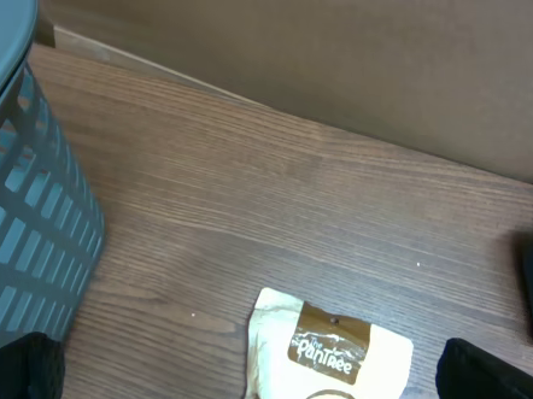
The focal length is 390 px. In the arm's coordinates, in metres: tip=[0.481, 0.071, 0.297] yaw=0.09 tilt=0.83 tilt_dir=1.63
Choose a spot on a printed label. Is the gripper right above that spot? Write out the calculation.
Printed label: pixel (332, 336)
Going straight down, the gripper lands at: (234, 368)
Error right in the image ~ 0.091 m
Error up in the image ~ 0.029 m
Image right, in the arm's axes = (cos(yaw), sin(yaw)) = (cos(0.09), sin(0.09)) = (0.996, 0.090)
Image up, in the arm's axes = (-sin(yaw), cos(yaw)) = (-0.090, 0.996)
Move = error right * image right + error up * image up = 0.091 * (0.996, 0.090) + 0.029 * (-0.090, 0.996) = (0.088, 0.037) m
New position = tip + move = (0.481, 0.071) + (0.088, 0.037) = (0.569, 0.108) m
Distance to move = sqrt(0.088**2 + 0.037**2) = 0.095 m
Lined up (within 0.02 m)? 0.095 >= 0.02, so no
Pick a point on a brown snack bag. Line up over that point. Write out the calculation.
Brown snack bag: pixel (329, 362)
Going straight down, the gripper lands at: (234, 368)
Error right in the image ~ 0.087 m
Error up in the image ~ 0.006 m
Image right, in the arm's axes = (cos(yaw), sin(yaw)) = (cos(0.09), sin(0.09)) = (0.996, 0.090)
Image up, in the arm's axes = (-sin(yaw), cos(yaw)) = (-0.090, 0.996)
Move = error right * image right + error up * image up = 0.087 * (0.996, 0.090) + 0.006 * (-0.090, 0.996) = (0.086, 0.014) m
New position = tip + move = (0.481, 0.071) + (0.086, 0.014) = (0.567, 0.085) m
Distance to move = sqrt(0.086**2 + 0.014**2) = 0.087 m
Lined up before the move (within 0.02 m)? 0.087 >= 0.02, so no
